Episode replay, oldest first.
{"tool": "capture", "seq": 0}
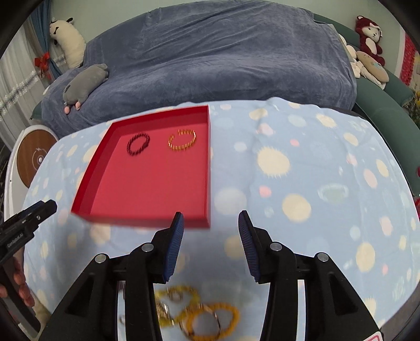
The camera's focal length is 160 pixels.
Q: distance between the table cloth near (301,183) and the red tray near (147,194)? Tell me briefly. Just about 261 mm.
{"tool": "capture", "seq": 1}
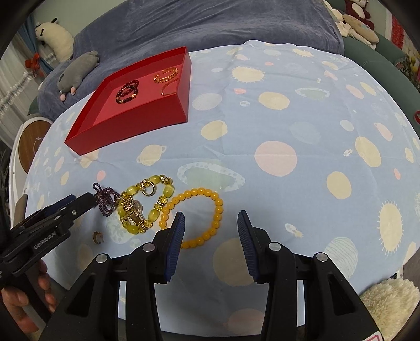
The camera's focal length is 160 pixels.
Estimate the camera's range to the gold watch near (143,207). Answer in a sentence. The gold watch near (143,207) sits about 170 mm away.
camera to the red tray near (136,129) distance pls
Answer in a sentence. It's about 217 mm away.
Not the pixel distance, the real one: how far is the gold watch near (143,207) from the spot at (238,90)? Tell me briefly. Around 223 mm, point to point.
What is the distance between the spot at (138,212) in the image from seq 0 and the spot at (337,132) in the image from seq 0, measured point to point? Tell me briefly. 471 mm or so.
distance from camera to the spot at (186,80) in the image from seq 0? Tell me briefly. Approximately 714 mm.
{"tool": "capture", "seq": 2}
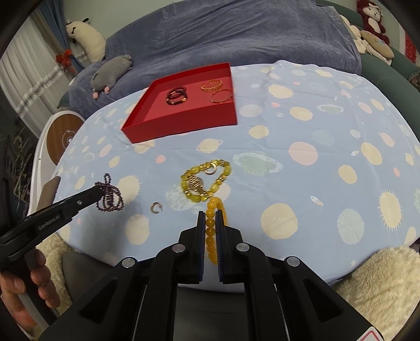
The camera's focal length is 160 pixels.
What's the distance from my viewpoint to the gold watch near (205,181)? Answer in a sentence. I'd estimate 237 mm.
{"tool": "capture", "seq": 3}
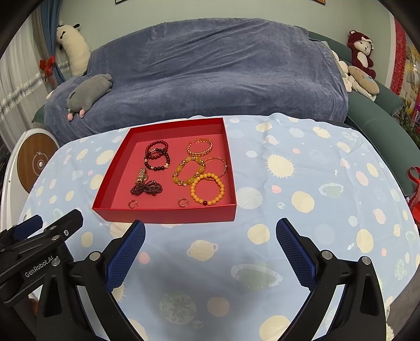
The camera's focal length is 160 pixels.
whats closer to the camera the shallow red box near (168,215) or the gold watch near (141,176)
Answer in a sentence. Pretty sure it's the shallow red box.
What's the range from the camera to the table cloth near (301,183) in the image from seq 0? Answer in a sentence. It's about 241 mm away.
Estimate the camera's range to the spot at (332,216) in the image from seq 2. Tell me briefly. Looks like 160 mm.
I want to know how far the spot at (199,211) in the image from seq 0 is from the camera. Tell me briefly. 233 mm or so.
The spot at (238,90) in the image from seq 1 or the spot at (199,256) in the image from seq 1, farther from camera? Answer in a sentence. The spot at (238,90) in the image from seq 1 is more distant.
